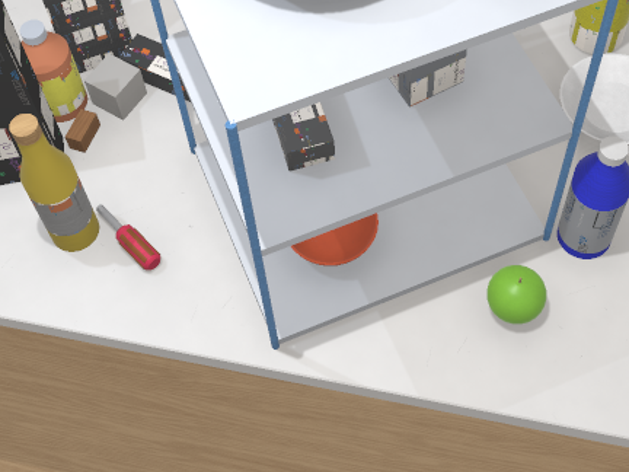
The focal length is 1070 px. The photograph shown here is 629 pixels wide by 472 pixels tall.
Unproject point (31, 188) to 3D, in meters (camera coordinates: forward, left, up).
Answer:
(1.195, 0.315, 0.053)

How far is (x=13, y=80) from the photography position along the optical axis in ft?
3.924

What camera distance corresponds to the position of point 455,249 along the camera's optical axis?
1.280 m

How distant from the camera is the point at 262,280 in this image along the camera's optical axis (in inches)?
42.80

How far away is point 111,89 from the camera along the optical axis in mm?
1369

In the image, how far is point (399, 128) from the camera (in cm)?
110.3

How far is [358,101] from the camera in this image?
1.122 m

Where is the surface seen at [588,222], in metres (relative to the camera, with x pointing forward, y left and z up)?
(1.205, -0.308, 0.016)

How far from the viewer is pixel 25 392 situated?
6.294ft

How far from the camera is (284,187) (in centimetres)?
107.6

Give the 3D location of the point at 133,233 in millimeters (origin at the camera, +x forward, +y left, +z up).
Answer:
(1297, 218, 3)

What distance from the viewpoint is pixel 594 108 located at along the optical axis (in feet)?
4.517
